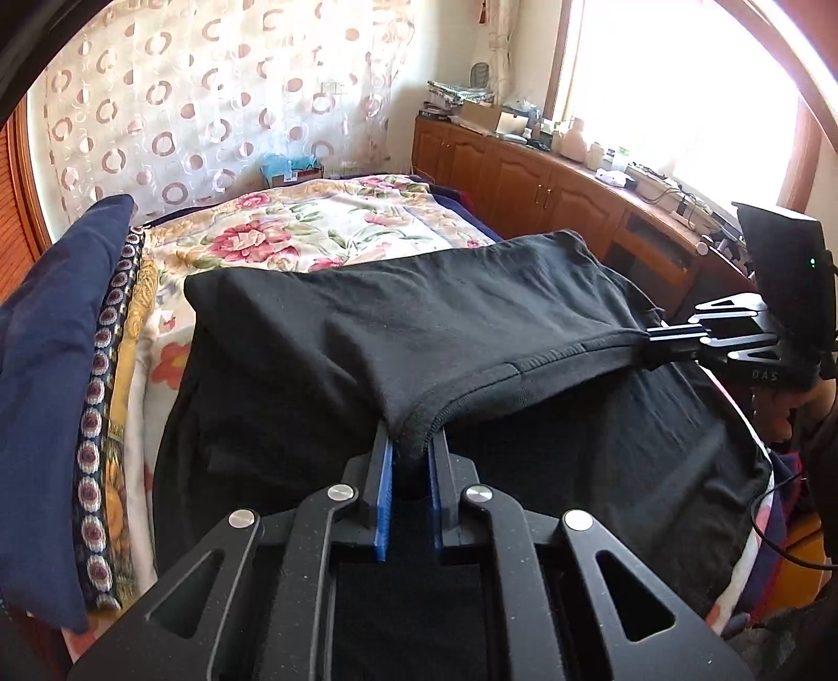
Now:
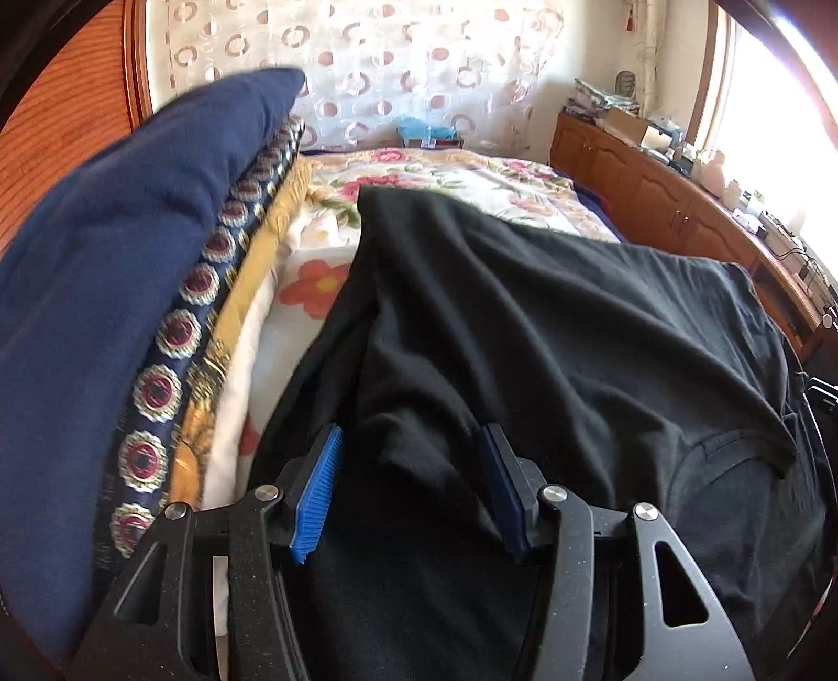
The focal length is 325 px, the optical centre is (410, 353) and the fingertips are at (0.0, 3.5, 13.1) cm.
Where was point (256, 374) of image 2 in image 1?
[145, 434]
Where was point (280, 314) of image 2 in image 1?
[153, 390]
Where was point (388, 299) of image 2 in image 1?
[213, 370]
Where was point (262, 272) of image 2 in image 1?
[130, 368]
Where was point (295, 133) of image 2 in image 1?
[136, 247]
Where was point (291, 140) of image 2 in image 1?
[133, 255]
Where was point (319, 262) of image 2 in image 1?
[173, 344]
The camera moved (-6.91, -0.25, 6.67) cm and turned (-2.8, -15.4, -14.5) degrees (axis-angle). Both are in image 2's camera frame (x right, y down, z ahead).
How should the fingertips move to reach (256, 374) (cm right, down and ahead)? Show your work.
Match in image 1: (145, 434)
Lens distortion: too large to triangulate
Estimated depth ~ 14.2 cm
Right of the camera ~ -7.3 cm
Down from the camera ~ 1.0 cm
Offset = (right, down, depth) - fingertips = (-7.3, 1.0, 14.2) - (0.0, 3.5, 13.1) = (-7.3, -2.5, 1.1) cm
Between the fingers? no
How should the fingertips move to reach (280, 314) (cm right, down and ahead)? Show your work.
Match in image 1: (153, 390)
Lens distortion: too large to triangulate
Estimated depth ~ 16.7 cm
Right of the camera ~ -7.1 cm
Down from the camera ~ -2.2 cm
Offset = (right, down, depth) - fingertips = (-7.1, -2.2, 16.7) - (0.0, 3.5, 13.1) = (-7.1, -5.7, 3.6) cm
Between the fingers? no
